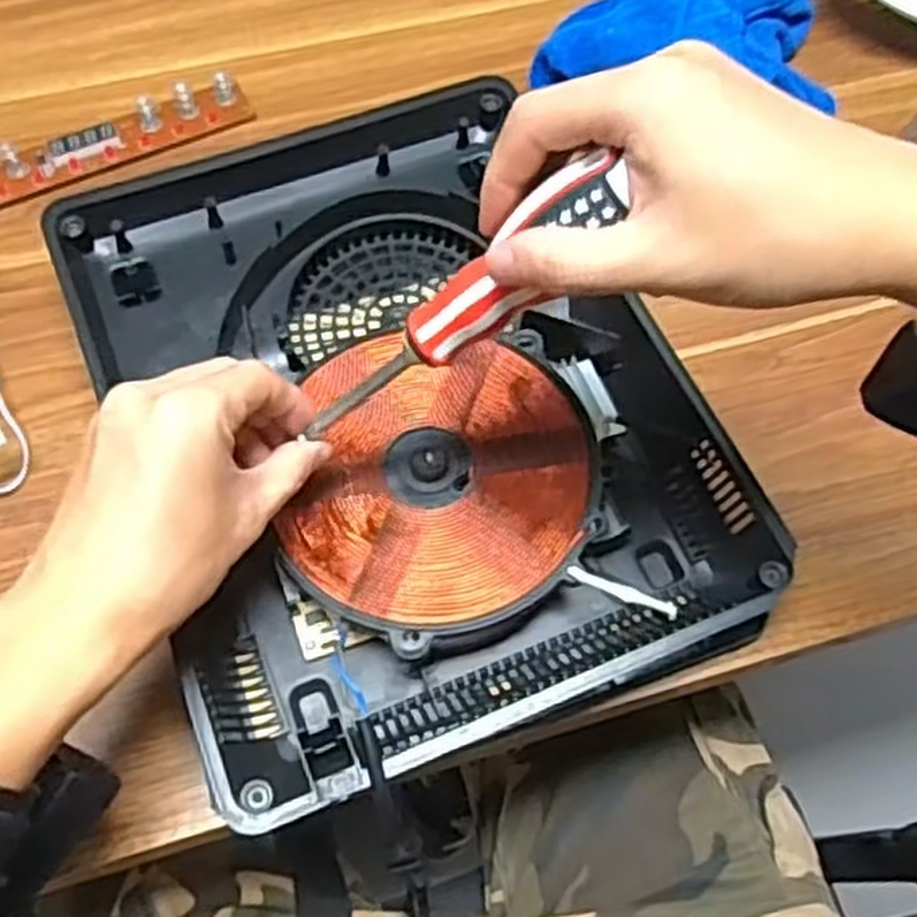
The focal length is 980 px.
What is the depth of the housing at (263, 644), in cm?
50.0
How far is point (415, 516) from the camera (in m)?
0.454
